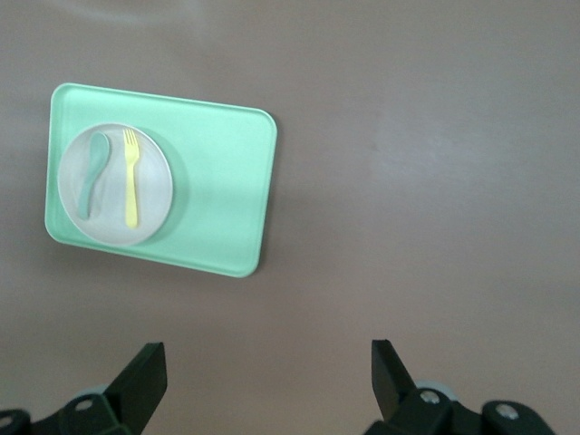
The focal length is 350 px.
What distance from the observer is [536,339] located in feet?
1.732

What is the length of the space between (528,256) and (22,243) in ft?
2.770

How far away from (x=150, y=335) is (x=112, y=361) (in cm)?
9.4

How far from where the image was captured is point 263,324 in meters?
0.583

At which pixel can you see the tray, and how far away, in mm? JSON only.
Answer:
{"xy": [227, 181], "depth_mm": 556}

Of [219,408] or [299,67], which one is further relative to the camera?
[219,408]

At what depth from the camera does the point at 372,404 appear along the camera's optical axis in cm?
57.5

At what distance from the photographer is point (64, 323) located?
634mm

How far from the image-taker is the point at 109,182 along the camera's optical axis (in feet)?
1.902

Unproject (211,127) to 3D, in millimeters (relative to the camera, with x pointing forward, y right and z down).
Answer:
(549, -126, -144)

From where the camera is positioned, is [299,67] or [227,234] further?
[227,234]

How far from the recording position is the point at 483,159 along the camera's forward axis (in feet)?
1.661

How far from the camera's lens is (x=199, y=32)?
537mm

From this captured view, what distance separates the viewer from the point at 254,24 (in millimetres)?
525

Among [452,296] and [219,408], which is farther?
[219,408]

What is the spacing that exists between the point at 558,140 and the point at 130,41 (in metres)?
0.659

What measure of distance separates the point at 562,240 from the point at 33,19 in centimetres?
89.5

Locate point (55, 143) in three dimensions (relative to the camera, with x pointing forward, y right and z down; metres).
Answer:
(0.582, -0.396, -0.126)
